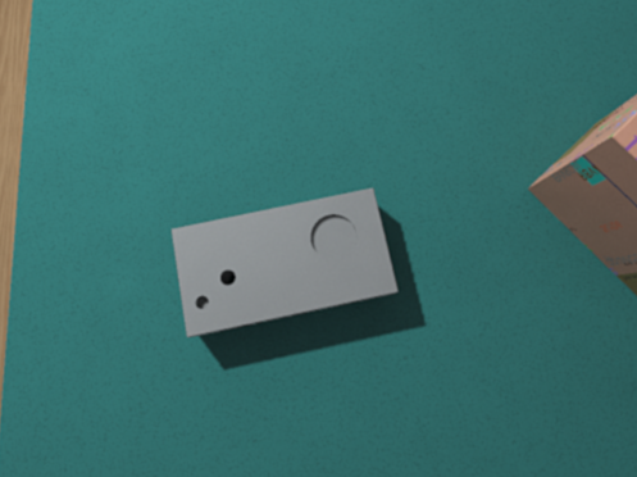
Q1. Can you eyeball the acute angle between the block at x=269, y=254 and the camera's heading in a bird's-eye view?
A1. 79°.

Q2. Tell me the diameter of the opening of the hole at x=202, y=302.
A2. 8 millimeters.

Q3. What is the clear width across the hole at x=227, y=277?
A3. 10 millimeters.

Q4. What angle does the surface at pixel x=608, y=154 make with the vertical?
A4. 0°.

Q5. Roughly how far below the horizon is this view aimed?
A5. 82°.

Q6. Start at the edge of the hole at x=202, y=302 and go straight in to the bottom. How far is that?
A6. 6 millimeters.

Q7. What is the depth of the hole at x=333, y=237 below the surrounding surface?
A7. 3 millimeters.

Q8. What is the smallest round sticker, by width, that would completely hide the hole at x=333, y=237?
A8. 31 millimeters.

